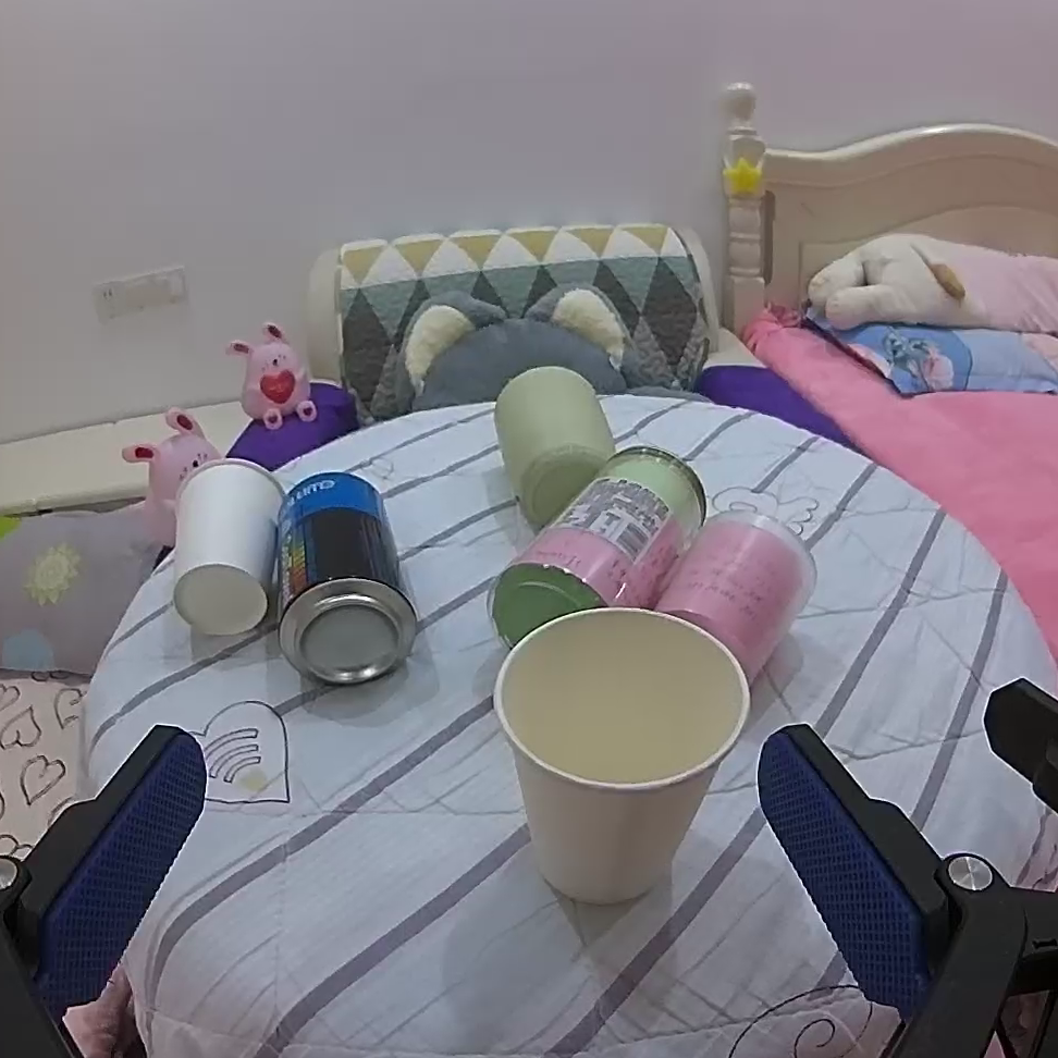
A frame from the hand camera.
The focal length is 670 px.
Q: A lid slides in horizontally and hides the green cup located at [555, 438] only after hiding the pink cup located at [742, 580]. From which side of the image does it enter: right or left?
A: right
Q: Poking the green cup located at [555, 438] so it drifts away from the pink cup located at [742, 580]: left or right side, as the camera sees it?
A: right
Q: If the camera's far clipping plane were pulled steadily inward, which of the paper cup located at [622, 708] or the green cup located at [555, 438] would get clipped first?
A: the green cup
